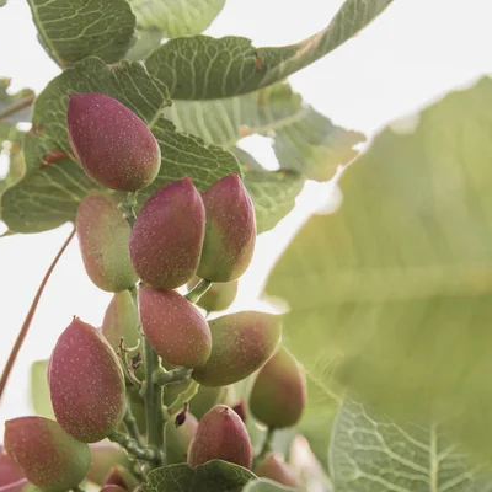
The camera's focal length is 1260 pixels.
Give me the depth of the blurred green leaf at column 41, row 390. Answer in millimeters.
300 millimeters
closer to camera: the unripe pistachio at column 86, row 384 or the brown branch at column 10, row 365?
the unripe pistachio
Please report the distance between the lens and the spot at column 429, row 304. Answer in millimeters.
159 millimeters
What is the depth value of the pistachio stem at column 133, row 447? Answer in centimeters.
22.7 centimeters
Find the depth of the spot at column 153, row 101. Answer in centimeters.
24.2 centimeters
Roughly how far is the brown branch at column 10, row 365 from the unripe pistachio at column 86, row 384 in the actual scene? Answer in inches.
2.4 inches
